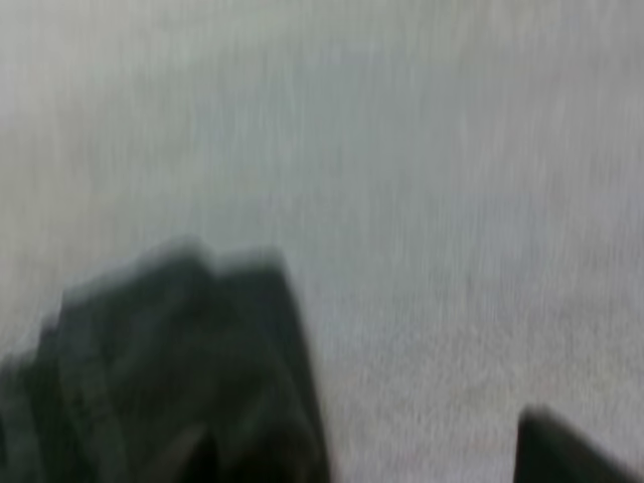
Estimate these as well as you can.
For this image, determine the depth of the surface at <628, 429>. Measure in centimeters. Approximately 35.2 centimeters.
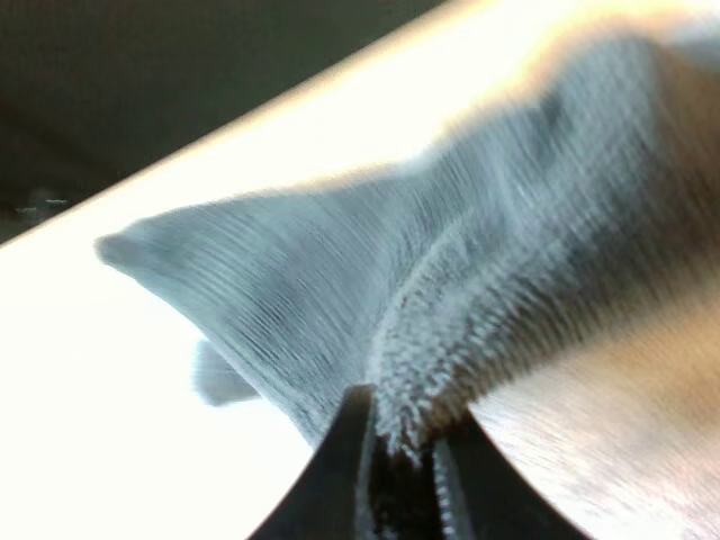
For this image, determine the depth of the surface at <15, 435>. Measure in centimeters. Approximately 30.7 centimeters.
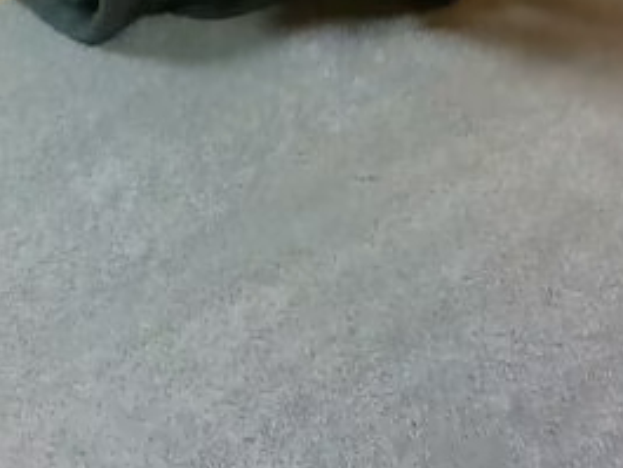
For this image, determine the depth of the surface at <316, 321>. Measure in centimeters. Approximately 57.4 centimeters.
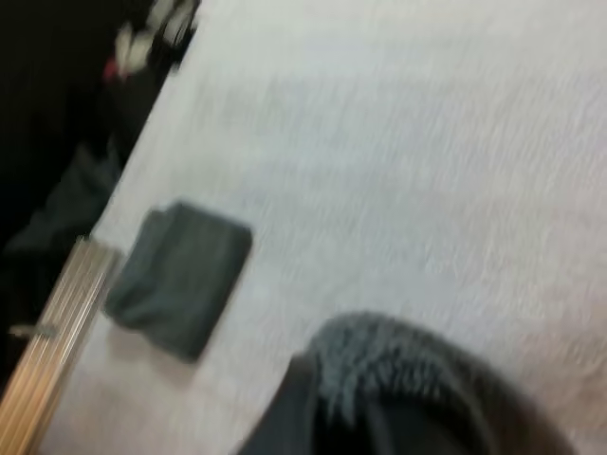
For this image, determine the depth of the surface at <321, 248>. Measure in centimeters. Approximately 56.0 centimeters.
